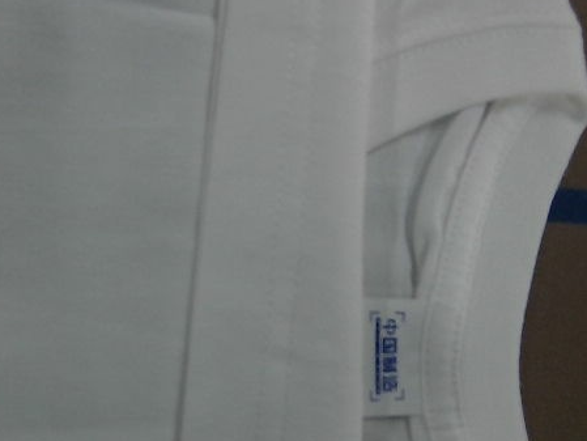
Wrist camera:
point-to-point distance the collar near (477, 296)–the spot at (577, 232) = 3.6 centimeters
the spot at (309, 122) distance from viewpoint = 15.6 centimeters
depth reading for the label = 15.8 centimeters
